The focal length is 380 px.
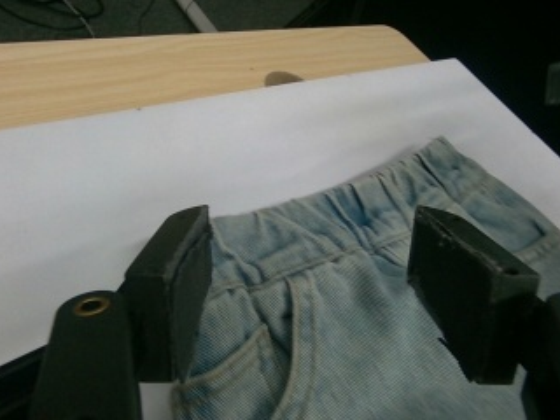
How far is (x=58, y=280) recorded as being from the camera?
16.6 cm

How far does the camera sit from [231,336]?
0.477 feet

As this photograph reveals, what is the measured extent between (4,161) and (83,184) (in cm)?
3.8

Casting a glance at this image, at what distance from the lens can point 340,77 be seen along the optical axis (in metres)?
0.344

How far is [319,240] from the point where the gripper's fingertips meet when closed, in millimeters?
74

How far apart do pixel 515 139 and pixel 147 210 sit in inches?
14.99

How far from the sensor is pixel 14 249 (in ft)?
0.547

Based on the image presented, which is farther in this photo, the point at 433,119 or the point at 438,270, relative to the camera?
the point at 433,119

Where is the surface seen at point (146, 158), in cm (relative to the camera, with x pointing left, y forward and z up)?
(7.8, 22.0, 3.0)

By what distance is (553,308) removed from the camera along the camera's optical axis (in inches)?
2.49

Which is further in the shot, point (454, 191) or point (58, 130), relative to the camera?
point (454, 191)

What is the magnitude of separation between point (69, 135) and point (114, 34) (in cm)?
129.8

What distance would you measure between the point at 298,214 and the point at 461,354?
0.129m

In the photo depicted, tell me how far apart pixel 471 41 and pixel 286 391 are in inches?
45.12

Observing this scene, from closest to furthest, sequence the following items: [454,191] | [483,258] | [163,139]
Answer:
[483,258] → [163,139] → [454,191]

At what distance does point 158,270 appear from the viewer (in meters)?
0.070

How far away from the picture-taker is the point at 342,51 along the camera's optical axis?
16.46 inches

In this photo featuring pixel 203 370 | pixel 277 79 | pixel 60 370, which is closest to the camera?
pixel 60 370

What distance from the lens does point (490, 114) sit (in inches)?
16.13

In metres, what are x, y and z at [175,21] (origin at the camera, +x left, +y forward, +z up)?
(0.400, 1.450, 0.722)

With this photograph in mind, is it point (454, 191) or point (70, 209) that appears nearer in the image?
point (70, 209)

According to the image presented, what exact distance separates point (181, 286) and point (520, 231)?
27.1 cm

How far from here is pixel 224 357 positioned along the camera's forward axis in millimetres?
139

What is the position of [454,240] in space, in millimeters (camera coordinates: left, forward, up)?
(-37, 82, -7)

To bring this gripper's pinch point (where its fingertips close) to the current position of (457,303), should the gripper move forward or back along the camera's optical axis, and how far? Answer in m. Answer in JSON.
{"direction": "back", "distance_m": 0.035}

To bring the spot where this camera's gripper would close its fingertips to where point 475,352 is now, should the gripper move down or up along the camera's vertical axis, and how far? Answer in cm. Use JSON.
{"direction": "down", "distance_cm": 2.0}

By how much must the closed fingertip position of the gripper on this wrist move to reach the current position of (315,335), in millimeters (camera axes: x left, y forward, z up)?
(-6, 46, -45)
